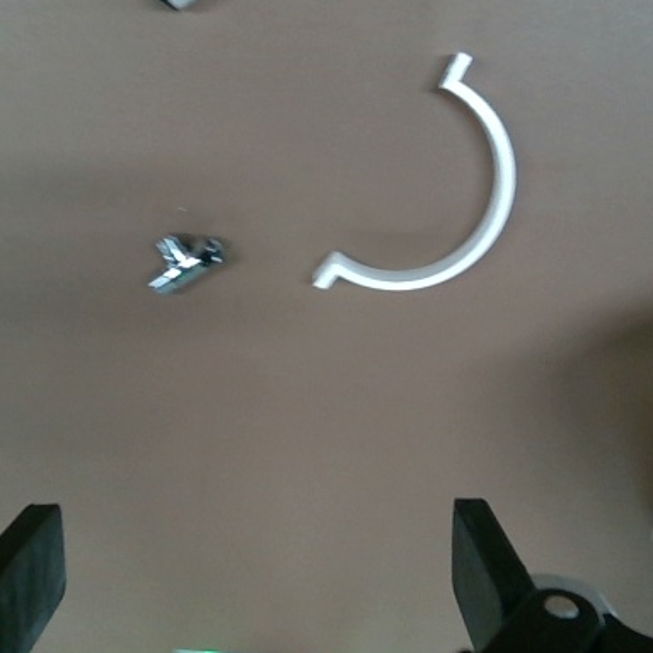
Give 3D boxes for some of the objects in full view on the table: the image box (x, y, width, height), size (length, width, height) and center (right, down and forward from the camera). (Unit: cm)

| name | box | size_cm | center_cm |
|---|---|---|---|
| white curved plastic part | [314, 53, 203, 239] | [19.2, 9.6, 1.6] | [8.2, -9.0, 48.1] |

